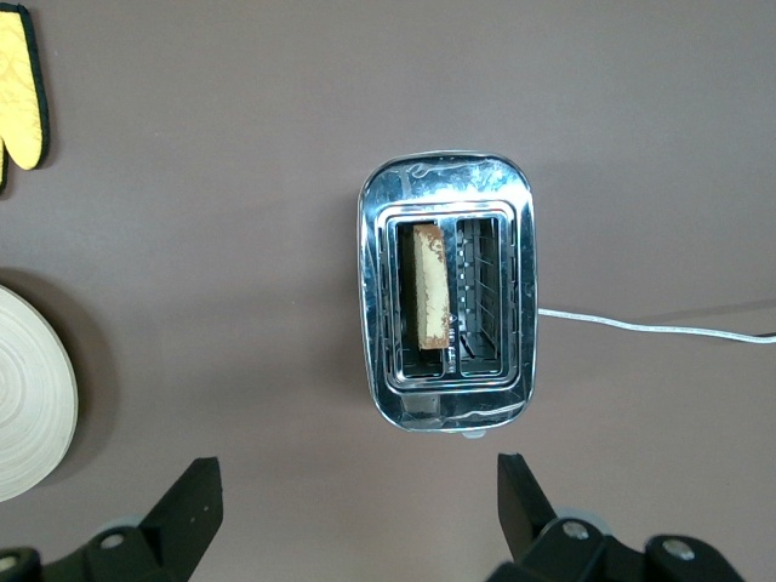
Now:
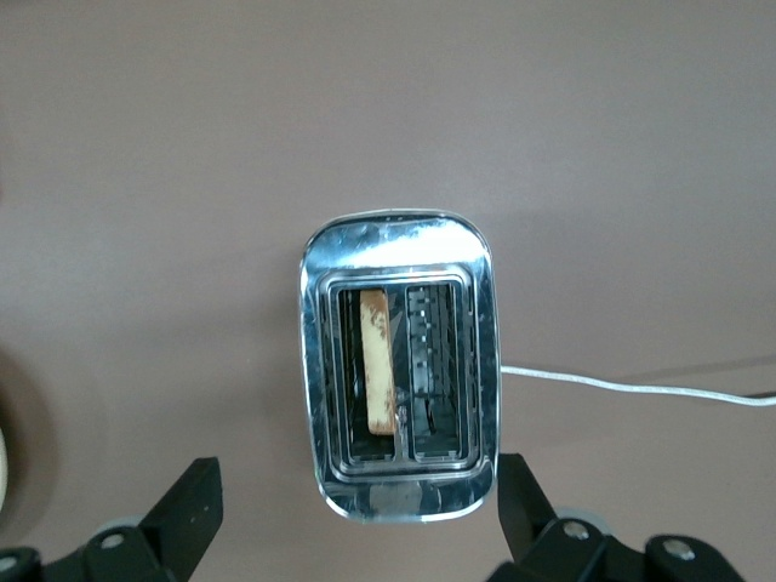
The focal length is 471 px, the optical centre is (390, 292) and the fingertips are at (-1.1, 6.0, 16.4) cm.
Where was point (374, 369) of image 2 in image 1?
[433, 289]
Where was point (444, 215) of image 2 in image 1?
[491, 155]
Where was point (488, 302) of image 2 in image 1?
[529, 235]
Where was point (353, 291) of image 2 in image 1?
[408, 224]
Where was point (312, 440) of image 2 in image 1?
[369, 358]
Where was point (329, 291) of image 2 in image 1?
[386, 224]
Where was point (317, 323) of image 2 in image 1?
[375, 253]
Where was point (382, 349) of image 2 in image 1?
[440, 271]
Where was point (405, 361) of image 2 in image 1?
[454, 288]
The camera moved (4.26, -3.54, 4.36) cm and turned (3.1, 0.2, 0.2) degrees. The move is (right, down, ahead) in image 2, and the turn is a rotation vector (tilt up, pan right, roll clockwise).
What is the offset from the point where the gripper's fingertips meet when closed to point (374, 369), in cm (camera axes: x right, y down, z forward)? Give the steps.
Match in image 1: (433, 289)
Lens distortion: small
Without the rotation = (433, 289) rotated by (-3.1, -0.2, -0.2) degrees = (431, 314)
Shift in x = 431 - 374 = 57 px
Pixels from centre = 431 - 390 = 41 px
Depth = (focal length * move right - pixels from centre * move ahead) / shift = (471 * 4.26 - 41 * 4.36) / 57 = (2006.46 - 178.76) / 57 = 1827.7 / 57 = 32.1 cm
Right of the camera = (x - centre x) * depth / focal length = (374 - 390) * 32.1 / 471 = -1.1 cm
Down from the camera = (y - centre y) * depth / focal length = (369 - 292) * 32.1 / 471 = 5.2 cm
From the fingertips = (right, down, depth) - fingertips = (-1.1, 5.2, 32.1) - (-1.1, 6.0, 16.4) = (0.0, -0.8, 15.7) cm
Would the fingertips close on that exact spot? no
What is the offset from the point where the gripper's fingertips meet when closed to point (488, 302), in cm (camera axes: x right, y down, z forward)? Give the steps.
Match in image 1: (529, 235)
Lens distortion: small
Without the rotation = (529, 235) rotated by (-3.1, -0.2, -0.2) degrees = (526, 260)
Shift in y = 260 - 302 = -42 px
Pixels from centre = 260 - 292 = -32 px
Depth = (focal length * move down - pixels from centre * move ahead) / shift = (471 * (-3.54) - (-32) * 4.36) / (-42) = (-1667.34 - (-139.52)) / (-42) = -1527.82 / (-42) = 36.4 cm
Right of the camera = (x - centre x) * depth / focal length = (488 - 390) * 36.4 / 471 = 7.6 cm
Down from the camera = (y - centre y) * depth / focal length = (302 - 292) * 36.4 / 471 = 0.8 cm
From the fingertips = (right, down, depth) - fingertips = (7.6, 0.8, 36.4) - (-1.1, 6.0, 16.4) = (8.7, -5.2, 20.0) cm
Would the fingertips close on that exact spot? no
